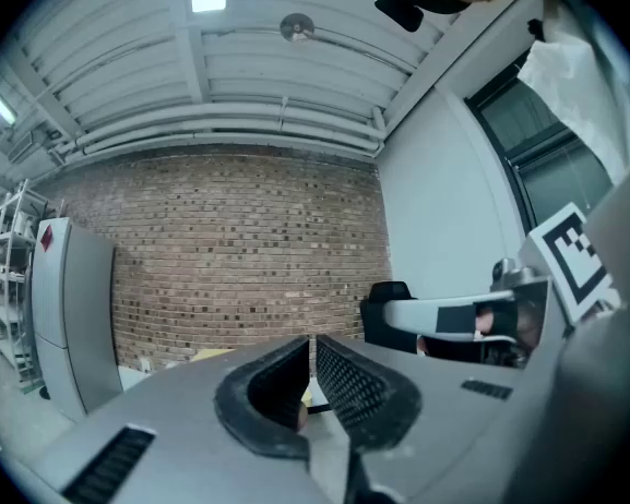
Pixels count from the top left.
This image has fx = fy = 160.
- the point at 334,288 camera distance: 1.42 metres
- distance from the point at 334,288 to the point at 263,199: 1.02 metres
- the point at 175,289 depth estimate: 1.07 metres
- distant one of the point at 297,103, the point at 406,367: the point at 297,103
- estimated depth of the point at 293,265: 1.36 metres
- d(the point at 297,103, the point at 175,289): 2.04 metres
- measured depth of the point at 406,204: 1.47 metres
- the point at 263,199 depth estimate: 1.40 metres
